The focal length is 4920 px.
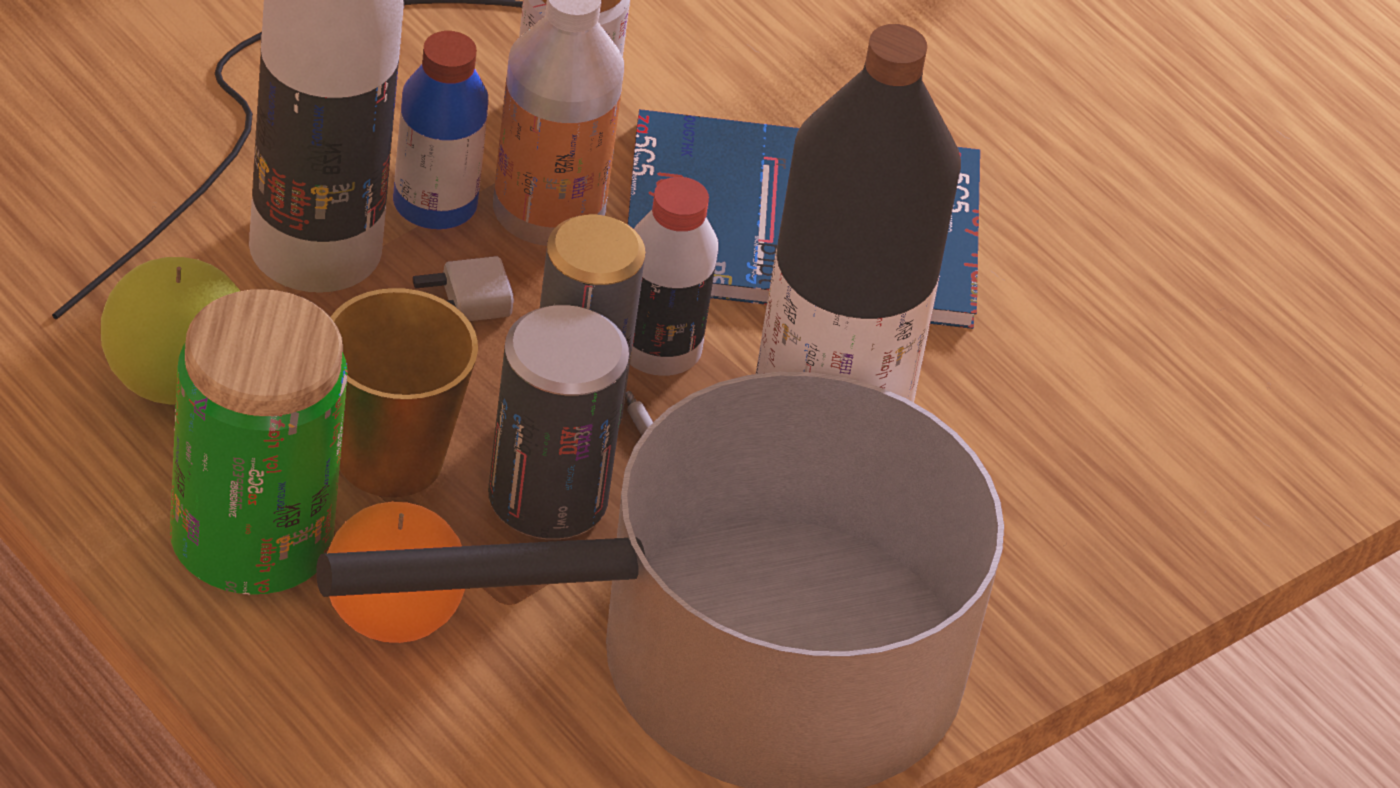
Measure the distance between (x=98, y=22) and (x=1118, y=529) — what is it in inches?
27.08

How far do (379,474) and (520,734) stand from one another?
0.592ft

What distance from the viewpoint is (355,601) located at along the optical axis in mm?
2569

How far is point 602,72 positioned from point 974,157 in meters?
0.266

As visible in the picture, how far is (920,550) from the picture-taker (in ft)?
8.744

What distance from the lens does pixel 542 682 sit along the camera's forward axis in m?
2.601

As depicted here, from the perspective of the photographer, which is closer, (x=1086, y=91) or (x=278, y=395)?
(x=278, y=395)

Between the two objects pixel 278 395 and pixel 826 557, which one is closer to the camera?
pixel 278 395

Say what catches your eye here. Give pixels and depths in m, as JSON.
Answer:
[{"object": "plug", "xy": [637, 413], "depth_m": 2.733}, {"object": "pot", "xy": [776, 560], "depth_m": 2.674}]

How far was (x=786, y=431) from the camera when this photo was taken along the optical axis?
264.6 cm

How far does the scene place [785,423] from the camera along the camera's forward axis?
264.2 centimetres

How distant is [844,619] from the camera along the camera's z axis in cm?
265.0

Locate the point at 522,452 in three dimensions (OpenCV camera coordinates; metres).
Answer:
(-0.095, 0.031, 2.625)

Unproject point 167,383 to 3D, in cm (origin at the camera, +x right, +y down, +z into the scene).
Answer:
(-28.9, -0.6, 266.9)

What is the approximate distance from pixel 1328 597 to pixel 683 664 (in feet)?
3.872

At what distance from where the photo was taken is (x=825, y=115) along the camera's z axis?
2550 mm

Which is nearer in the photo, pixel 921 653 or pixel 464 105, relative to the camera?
pixel 921 653

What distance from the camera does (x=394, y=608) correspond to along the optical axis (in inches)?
100.97
